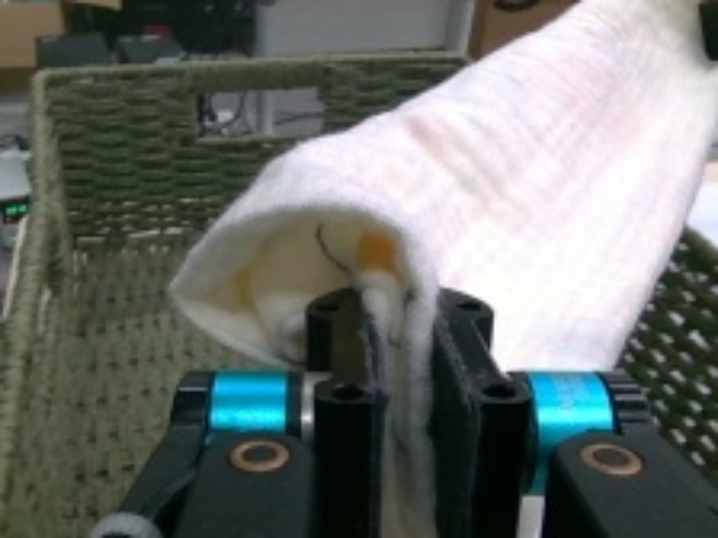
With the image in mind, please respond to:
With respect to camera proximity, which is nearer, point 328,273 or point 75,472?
point 328,273

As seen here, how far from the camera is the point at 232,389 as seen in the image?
0.084 m

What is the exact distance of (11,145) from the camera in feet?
6.726

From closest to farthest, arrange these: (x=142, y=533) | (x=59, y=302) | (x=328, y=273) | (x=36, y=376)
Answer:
(x=142, y=533) < (x=328, y=273) < (x=36, y=376) < (x=59, y=302)

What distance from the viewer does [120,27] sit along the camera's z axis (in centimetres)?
259.9

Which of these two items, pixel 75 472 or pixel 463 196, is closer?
pixel 463 196

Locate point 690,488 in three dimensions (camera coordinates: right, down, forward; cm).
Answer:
(3.1, 2.1, 6.6)

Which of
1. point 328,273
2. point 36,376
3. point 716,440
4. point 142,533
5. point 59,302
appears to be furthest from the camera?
point 59,302

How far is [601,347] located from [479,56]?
2.509m

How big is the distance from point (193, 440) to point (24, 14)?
251.1 cm

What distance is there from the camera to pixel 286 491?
6.4cm

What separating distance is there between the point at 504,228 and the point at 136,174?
32.0cm

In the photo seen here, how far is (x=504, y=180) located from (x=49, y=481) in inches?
7.62

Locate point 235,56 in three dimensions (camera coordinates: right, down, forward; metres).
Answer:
(-0.493, -0.843, 2.800)

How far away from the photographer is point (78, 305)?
394mm

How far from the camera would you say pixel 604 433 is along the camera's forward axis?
75mm

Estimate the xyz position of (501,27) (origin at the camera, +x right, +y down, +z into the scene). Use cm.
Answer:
(48.4, -82.4, 246.0)

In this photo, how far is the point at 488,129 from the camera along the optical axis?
17.8 centimetres

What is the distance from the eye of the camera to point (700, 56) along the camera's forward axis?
27.8 centimetres

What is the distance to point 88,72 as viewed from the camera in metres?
0.390

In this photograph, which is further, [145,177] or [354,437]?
[145,177]

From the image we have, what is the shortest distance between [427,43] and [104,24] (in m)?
1.227
